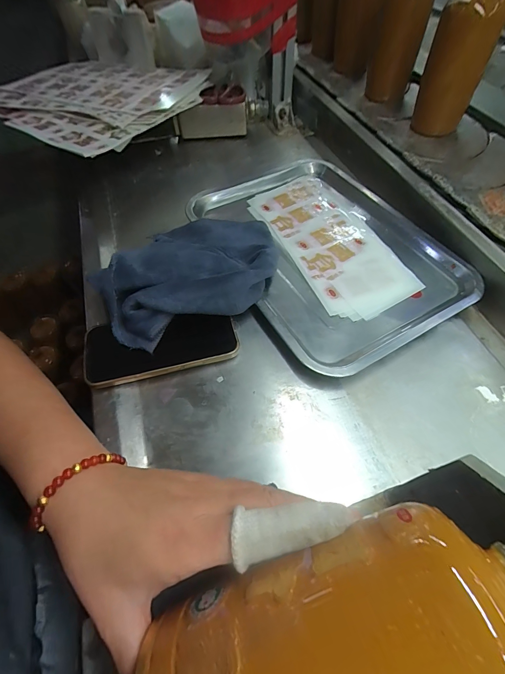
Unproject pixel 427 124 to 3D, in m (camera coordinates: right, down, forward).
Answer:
(0.304, -0.369, 0.560)

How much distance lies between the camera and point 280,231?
0.466 meters

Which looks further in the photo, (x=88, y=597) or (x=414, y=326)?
(x=414, y=326)

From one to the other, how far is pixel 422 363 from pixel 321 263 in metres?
0.175

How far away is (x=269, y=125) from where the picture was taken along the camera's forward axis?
66.0cm

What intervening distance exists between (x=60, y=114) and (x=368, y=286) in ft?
1.814

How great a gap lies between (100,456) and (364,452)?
0.728 ft

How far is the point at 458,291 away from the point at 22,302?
4.252 ft

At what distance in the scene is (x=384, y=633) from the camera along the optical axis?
12.0 centimetres

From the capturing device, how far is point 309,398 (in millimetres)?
325

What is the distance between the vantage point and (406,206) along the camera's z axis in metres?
0.472

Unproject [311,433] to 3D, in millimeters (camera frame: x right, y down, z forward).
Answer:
(57, 92, 307)

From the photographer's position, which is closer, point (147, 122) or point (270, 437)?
point (270, 437)

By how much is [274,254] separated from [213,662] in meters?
0.341

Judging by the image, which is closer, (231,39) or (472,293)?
(472,293)

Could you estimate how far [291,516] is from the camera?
162mm

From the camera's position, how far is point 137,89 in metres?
0.569

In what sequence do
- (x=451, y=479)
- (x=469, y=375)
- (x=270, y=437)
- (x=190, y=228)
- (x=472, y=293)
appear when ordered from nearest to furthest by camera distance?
(x=451, y=479), (x=270, y=437), (x=469, y=375), (x=472, y=293), (x=190, y=228)

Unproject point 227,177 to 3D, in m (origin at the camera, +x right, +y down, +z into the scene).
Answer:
(-0.047, -0.296, 0.598)

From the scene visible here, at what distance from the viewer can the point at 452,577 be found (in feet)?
0.449

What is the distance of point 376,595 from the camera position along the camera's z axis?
0.418 ft

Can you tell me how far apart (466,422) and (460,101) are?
53.8 centimetres

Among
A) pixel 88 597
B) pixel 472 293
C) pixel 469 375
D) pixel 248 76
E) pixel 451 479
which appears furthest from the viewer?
pixel 248 76
